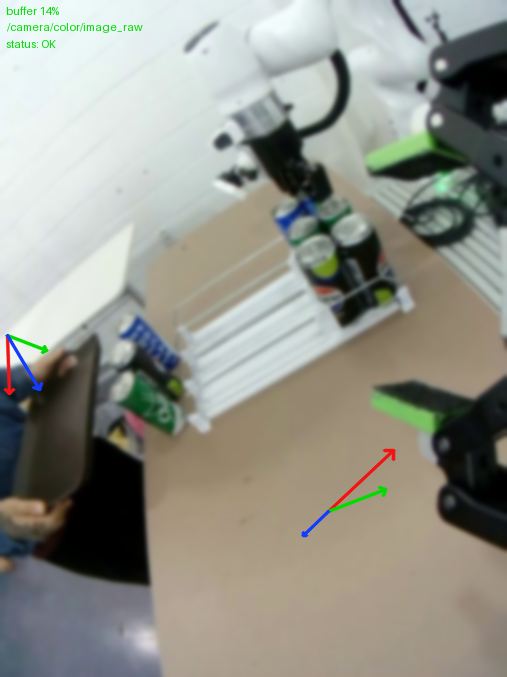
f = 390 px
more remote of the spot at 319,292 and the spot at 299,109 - the spot at 299,109
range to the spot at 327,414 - 49.9cm
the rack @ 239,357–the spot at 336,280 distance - 22.8cm
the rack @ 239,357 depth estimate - 64.3cm
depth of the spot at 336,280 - 49.1cm
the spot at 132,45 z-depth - 137.1cm
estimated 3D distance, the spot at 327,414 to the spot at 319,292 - 16.3cm
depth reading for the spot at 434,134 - 8.6cm
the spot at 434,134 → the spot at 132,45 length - 193.8cm
